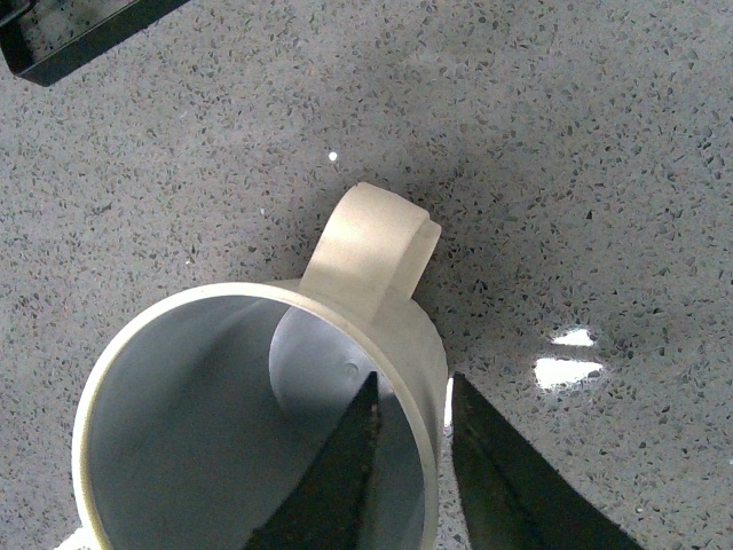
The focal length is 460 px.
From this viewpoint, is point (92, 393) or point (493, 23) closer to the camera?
point (92, 393)

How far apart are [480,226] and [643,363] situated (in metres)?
0.076

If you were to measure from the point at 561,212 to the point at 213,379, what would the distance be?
0.440 feet

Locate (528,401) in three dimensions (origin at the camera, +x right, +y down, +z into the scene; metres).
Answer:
(0.061, 0.046, 0.171)

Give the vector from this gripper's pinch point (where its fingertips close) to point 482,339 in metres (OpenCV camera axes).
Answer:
(0.036, 0.000, 0.073)

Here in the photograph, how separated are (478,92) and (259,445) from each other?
0.151 meters

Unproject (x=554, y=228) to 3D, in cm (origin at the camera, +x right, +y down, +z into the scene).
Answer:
(6.8, -1.9, 16.6)

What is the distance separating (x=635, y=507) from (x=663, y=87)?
0.150m

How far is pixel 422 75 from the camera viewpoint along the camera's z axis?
17.3cm

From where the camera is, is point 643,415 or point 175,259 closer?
point 643,415

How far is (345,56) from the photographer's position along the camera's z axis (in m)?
0.179

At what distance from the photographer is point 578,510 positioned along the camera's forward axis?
62 millimetres

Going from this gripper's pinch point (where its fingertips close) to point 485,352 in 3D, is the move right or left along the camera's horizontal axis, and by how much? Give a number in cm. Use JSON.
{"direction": "right", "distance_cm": 3.7}

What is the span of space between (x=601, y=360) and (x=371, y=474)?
0.122 meters

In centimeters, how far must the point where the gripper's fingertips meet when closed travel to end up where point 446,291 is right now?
8.0

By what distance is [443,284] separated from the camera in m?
0.176

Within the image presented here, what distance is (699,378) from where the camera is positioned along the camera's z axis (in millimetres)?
158

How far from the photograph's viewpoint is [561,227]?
0.542 feet

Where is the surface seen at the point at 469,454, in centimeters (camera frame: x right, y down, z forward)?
(1.8, 3.1, 8.2)

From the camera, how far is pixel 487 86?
16.8cm

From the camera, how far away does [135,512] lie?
107mm

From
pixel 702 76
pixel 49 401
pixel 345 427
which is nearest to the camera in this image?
pixel 345 427

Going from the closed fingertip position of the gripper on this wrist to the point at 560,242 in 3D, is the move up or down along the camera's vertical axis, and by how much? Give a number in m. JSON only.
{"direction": "up", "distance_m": 0.036}

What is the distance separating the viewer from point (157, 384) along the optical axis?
11.9 cm

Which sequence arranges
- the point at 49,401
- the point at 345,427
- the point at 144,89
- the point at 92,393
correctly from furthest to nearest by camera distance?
the point at 49,401
the point at 144,89
the point at 92,393
the point at 345,427

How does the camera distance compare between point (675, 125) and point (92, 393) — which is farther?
point (675, 125)

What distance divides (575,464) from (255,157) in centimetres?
17.4
